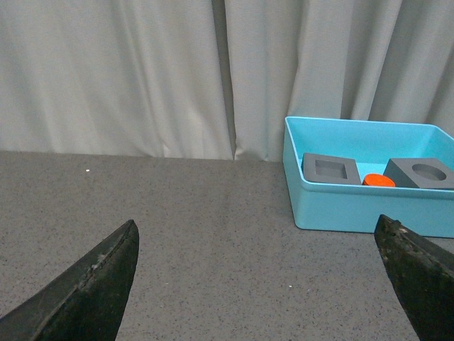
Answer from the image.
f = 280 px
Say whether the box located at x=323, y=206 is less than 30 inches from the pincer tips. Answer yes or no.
yes

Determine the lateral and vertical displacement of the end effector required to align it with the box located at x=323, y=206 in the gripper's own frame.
right 5.4 inches and down 7.5 inches

